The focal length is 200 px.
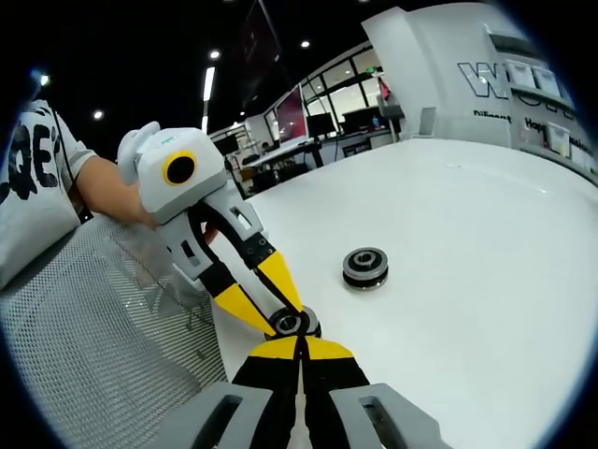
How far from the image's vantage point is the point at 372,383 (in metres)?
0.099

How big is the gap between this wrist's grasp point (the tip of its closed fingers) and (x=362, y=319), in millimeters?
51

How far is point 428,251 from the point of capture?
18.1 centimetres

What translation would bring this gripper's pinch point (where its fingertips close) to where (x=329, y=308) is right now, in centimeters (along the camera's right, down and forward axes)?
(2.2, 0.0, 4.1)

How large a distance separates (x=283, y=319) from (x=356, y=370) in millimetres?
86

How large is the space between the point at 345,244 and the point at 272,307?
0.382 ft

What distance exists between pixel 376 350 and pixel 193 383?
0.518 ft

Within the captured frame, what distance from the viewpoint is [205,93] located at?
8.371 ft

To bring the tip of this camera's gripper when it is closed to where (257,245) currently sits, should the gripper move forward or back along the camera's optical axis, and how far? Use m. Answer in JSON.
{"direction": "forward", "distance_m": 0.026}

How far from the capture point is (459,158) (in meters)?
0.408

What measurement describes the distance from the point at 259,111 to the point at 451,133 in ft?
15.251

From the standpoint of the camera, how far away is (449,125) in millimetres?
1297

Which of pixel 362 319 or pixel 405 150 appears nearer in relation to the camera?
pixel 362 319

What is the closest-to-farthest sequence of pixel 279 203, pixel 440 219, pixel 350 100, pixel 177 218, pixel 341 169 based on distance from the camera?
pixel 177 218, pixel 440 219, pixel 279 203, pixel 341 169, pixel 350 100

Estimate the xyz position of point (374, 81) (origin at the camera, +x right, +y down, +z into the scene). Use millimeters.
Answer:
(1263, -2679, 2420)

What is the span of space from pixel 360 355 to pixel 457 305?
91mm

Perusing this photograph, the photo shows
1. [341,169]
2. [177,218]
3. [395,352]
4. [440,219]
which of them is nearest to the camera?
[395,352]

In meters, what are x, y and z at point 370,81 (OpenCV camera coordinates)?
(1.217, -2.720, 2.476)

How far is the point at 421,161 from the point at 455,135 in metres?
1.643

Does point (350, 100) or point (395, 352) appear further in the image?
point (350, 100)

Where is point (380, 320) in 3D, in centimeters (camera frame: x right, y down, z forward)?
(6.4, 6.6, 13.9)

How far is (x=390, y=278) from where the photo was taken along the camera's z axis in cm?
17.2

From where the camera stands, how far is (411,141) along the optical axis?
766 mm

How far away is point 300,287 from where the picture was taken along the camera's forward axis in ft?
0.657

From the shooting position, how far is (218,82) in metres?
2.478

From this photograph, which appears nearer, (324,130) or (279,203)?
(279,203)

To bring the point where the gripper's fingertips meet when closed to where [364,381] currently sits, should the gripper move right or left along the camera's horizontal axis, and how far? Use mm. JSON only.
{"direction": "right", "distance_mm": 22}
